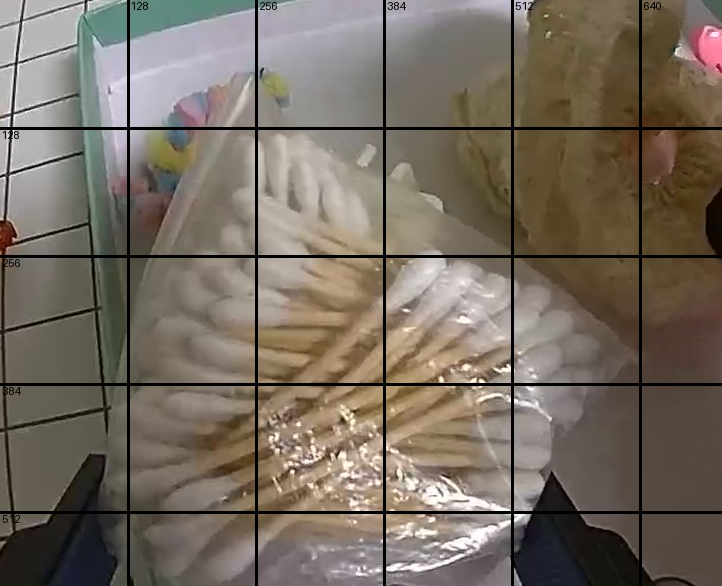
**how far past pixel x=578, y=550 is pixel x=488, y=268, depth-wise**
Roughly 0.9 in farther from the camera.

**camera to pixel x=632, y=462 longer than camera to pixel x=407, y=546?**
yes

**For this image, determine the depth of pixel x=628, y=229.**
Looks like 5.5 in.

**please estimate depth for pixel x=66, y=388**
Around 6.1 in.

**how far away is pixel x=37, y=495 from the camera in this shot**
5.6 in from the camera.

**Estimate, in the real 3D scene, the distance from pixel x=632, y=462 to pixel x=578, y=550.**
Looks like 2.7 in.

